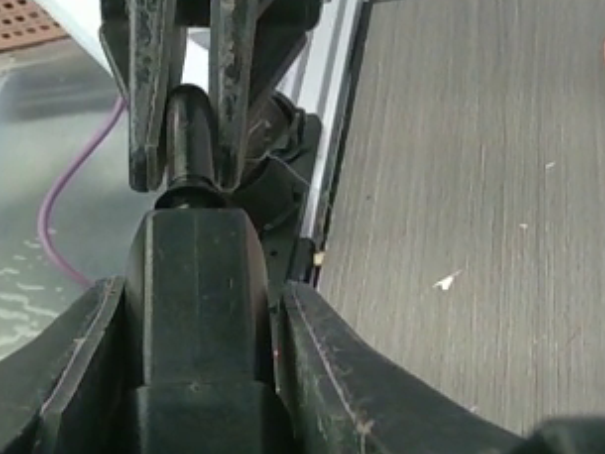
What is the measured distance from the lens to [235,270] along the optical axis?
12.2 cm

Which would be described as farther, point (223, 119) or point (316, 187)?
point (316, 187)

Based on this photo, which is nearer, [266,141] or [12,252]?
[266,141]

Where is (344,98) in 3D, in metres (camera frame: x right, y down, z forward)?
(0.037, -0.119, 0.724)

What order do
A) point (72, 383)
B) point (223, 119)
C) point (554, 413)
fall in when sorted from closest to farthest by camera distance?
1. point (72, 383)
2. point (223, 119)
3. point (554, 413)

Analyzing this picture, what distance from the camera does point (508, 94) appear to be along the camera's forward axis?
66.0 cm

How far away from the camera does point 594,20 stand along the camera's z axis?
67.3 centimetres

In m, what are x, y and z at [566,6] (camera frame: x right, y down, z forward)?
(0.225, -0.190, 0.692)

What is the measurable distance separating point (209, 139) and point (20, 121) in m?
0.818

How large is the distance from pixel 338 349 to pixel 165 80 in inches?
2.79

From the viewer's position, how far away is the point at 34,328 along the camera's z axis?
27.39 inches

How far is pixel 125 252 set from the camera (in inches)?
27.89

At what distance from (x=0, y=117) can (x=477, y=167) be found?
58.7 centimetres

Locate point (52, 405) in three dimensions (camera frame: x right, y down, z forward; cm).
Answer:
(-2.8, 2.0, 8.4)

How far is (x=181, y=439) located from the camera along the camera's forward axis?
10.3cm

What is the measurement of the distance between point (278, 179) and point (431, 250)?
0.131 m

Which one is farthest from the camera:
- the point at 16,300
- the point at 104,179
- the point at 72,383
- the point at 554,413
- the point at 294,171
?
the point at 104,179

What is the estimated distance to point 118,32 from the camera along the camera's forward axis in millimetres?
202

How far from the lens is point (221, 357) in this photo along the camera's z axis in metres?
0.112

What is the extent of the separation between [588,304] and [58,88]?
2.113ft

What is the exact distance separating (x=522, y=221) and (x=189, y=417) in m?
0.514

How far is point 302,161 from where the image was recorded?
0.679 metres
